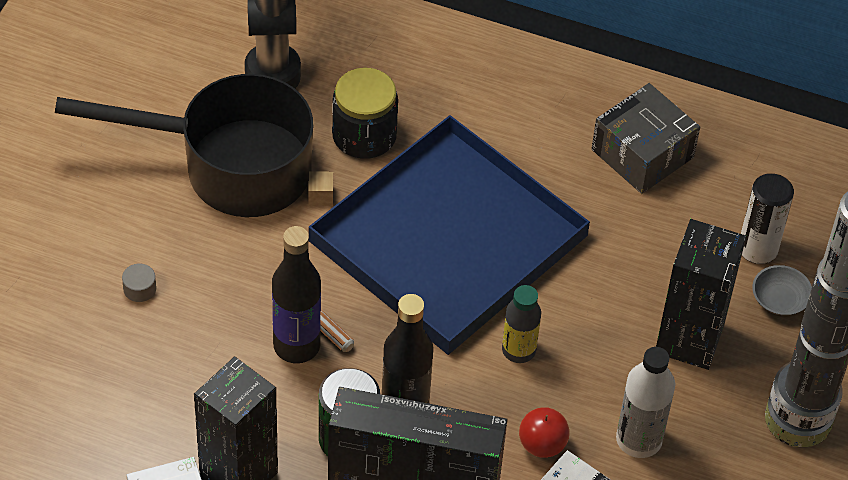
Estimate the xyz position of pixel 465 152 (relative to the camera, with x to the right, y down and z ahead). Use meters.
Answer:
(0.056, -0.118, 3.218)

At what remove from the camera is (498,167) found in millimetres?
3203

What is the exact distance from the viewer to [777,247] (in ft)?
10.205

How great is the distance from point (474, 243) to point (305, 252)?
1.132 feet

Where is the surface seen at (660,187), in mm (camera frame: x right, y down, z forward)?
(318, -71, 3199)

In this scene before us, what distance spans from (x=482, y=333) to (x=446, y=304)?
0.204 ft

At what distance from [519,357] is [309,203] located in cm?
36.5

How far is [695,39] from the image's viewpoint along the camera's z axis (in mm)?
4417

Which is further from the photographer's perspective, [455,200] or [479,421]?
[455,200]

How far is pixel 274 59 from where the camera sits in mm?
3221

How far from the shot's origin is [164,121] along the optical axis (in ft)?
10.196

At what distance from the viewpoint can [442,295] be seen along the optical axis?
3077 millimetres

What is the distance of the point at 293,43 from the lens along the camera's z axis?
10.908 feet

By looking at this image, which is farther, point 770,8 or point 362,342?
point 770,8

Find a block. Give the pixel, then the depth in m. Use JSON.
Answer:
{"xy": [320, 188], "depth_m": 3.135}

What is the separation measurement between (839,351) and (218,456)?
745 millimetres

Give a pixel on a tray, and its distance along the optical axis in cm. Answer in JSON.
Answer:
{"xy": [449, 231], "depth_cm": 313.8}

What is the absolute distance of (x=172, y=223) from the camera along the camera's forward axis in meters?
3.132

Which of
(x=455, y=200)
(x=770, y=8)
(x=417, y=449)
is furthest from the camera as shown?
(x=770, y=8)
